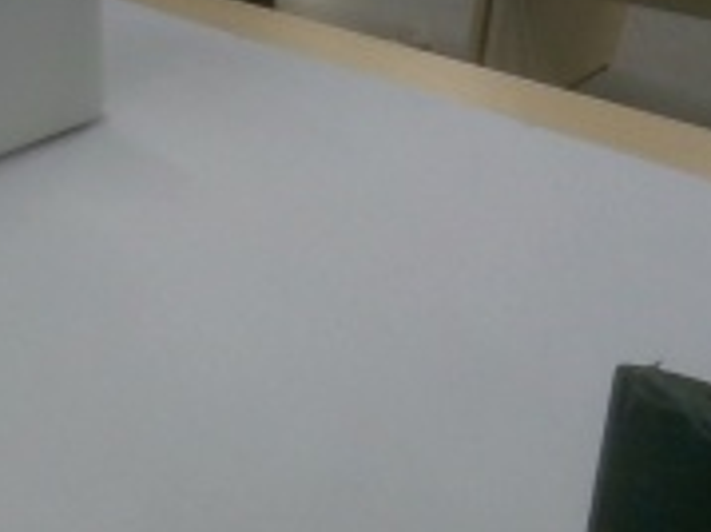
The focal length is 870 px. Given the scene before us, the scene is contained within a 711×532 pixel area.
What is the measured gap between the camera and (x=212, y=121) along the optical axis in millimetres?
446

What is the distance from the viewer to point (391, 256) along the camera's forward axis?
35.0 cm

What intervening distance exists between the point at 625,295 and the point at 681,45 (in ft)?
7.702

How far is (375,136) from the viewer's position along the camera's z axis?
439mm

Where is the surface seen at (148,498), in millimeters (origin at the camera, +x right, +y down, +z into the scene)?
(-59, 66, 237)

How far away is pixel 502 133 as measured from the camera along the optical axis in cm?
44.6

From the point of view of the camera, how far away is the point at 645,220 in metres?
0.382

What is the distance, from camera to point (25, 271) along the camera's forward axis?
0.327 metres

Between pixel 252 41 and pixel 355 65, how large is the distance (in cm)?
6.7

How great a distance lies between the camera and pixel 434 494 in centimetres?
24.9

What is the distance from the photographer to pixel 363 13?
2.694 meters

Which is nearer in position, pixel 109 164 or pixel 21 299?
pixel 21 299

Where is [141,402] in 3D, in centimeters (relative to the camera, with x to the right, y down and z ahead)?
(-6.9, 4.4, 27.0)

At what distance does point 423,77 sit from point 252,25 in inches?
5.62

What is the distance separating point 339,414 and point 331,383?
15 mm

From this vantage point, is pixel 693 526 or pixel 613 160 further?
pixel 613 160

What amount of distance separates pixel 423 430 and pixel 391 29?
2453 millimetres

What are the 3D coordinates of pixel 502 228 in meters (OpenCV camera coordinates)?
(0.057, -0.014, 0.373)

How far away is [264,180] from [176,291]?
0.303 ft

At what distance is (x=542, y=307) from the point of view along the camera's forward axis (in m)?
0.327

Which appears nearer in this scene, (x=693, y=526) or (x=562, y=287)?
(x=693, y=526)

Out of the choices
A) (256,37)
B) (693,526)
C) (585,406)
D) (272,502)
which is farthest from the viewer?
(256,37)

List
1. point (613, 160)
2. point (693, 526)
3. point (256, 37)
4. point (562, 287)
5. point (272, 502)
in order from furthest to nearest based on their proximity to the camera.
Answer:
point (256, 37) > point (613, 160) > point (562, 287) > point (272, 502) > point (693, 526)
